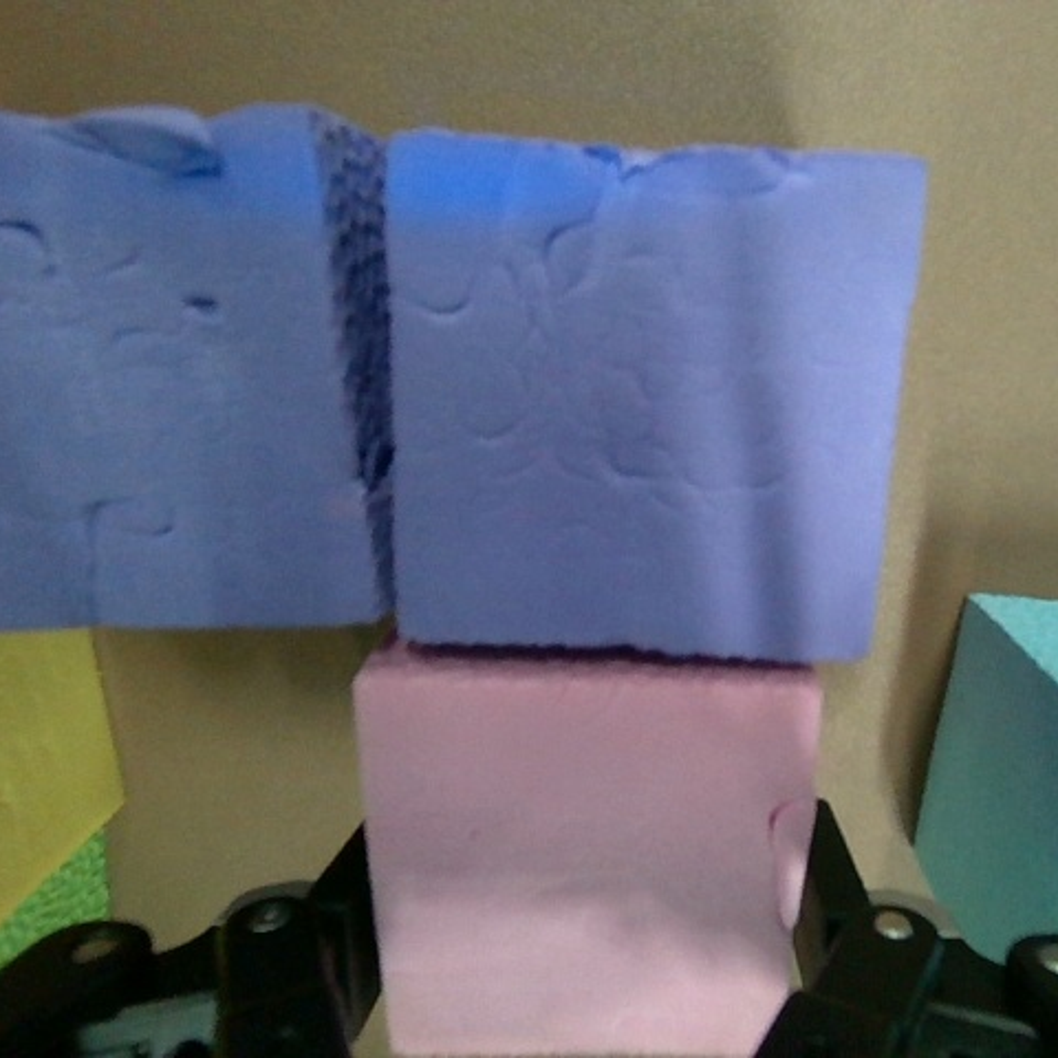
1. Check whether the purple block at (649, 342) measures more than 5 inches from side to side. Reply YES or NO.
NO
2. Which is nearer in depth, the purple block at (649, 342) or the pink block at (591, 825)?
the purple block
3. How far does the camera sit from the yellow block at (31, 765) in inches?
6.0 inches
